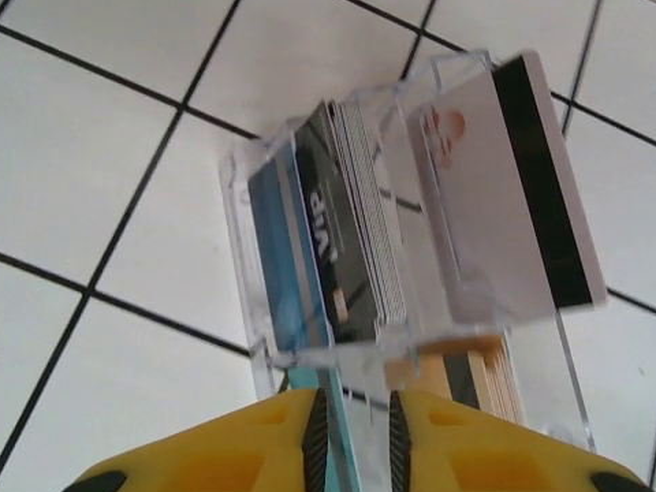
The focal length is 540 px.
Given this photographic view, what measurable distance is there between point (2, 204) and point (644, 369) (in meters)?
0.34

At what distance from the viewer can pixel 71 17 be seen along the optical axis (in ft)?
0.89

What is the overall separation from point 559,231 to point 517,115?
0.04 metres

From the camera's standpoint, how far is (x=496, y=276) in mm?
179

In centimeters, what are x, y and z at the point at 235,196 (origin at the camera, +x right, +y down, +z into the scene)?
(-4.5, -2.5, 26.8)

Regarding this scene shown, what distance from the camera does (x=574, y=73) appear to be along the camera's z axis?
1.035ft

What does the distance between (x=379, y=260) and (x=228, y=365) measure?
0.10 meters

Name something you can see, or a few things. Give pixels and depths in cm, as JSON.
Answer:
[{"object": "dark card", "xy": [334, 228], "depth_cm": 20.0}, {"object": "thin teal-edged strip", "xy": [339, 447], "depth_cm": 21.4}]

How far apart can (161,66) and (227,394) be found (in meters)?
0.17

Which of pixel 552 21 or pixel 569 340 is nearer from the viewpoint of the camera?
pixel 569 340

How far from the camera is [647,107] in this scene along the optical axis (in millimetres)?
320

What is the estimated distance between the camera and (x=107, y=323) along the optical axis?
25.1 centimetres

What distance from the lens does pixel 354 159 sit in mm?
201

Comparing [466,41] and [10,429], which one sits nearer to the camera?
[10,429]

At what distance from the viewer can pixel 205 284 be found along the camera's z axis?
0.856 ft

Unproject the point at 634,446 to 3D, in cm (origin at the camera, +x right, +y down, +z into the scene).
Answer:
(16.2, 10.6, 28.3)

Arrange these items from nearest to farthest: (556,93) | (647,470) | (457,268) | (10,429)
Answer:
(457,268) → (10,429) → (647,470) → (556,93)

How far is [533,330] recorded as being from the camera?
0.28 m
